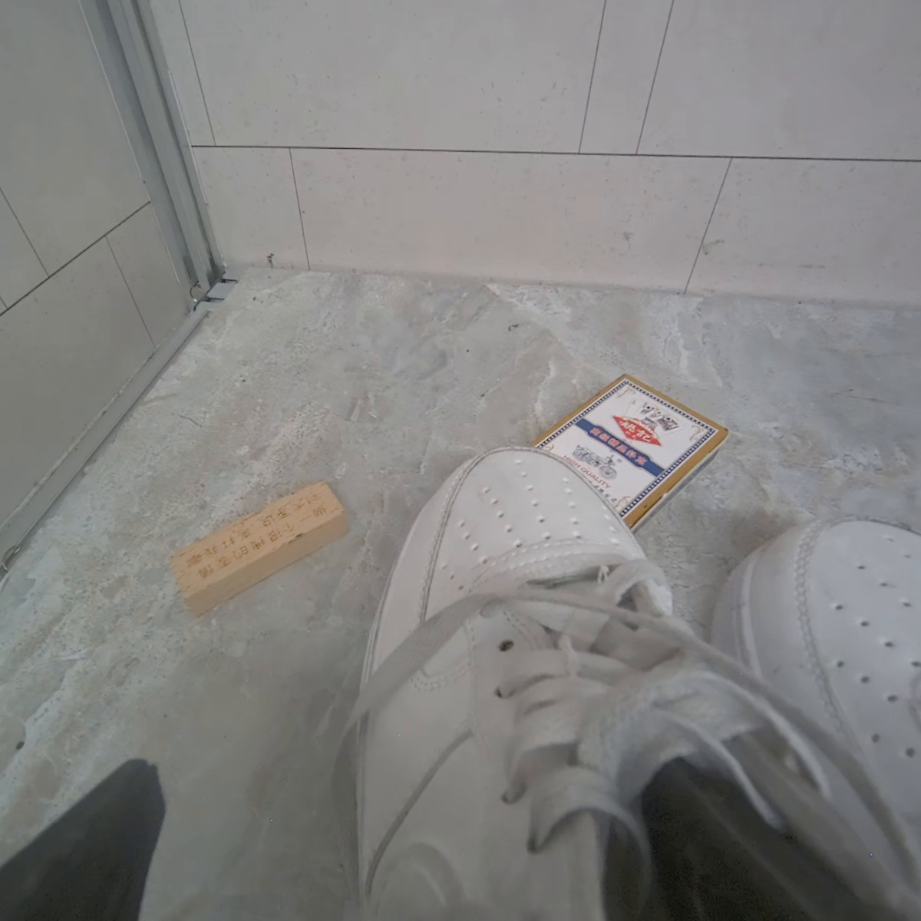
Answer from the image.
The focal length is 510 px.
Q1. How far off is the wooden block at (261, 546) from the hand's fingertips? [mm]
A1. 143

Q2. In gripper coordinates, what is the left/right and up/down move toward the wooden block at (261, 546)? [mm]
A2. left: 62 and down: 34

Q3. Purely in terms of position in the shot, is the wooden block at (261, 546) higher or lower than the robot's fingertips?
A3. Higher

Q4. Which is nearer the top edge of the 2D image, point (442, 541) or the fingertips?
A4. Point (442, 541)

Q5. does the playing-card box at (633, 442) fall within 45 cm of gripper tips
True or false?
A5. True

